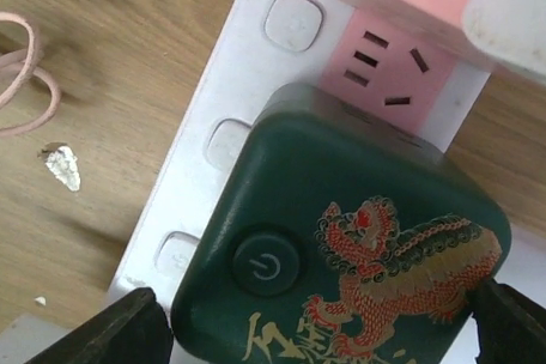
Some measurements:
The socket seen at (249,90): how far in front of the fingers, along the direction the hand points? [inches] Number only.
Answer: 2.4
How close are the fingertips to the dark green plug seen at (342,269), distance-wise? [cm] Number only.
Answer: 1.1
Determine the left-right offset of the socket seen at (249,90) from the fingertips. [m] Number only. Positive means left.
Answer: 0.022
